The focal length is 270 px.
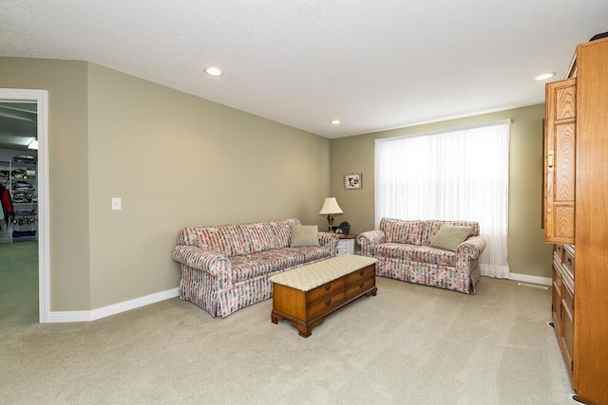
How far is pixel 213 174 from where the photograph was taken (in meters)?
3.70

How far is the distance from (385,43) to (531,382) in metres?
2.61

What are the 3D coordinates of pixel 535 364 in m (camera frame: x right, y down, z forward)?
(1.61, 1.13, 1.90)

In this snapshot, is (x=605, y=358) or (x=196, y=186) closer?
(x=605, y=358)

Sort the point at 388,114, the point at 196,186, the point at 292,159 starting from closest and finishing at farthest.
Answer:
the point at 196,186 → the point at 388,114 → the point at 292,159

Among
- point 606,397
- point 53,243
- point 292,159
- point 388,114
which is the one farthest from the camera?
point 292,159

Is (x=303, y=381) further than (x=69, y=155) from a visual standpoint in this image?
No

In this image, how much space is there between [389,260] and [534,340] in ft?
6.25

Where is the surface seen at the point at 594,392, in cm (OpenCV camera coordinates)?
(161, 105, 152)

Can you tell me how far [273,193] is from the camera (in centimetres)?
458

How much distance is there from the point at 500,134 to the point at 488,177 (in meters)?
0.64

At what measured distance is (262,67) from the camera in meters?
2.69

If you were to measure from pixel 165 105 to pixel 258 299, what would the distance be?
248 cm

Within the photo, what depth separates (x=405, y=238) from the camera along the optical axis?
4.40 metres

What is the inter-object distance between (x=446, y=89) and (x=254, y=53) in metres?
2.26

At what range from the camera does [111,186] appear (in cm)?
279

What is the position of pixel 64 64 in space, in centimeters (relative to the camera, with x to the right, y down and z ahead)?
(-227, -131, 259)

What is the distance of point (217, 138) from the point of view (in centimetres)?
374

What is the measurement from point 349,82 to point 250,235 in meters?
2.30

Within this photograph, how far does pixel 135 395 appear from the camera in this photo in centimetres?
163

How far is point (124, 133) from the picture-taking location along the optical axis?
9.48 ft

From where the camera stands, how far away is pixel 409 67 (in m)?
2.68

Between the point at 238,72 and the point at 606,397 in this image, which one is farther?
the point at 238,72
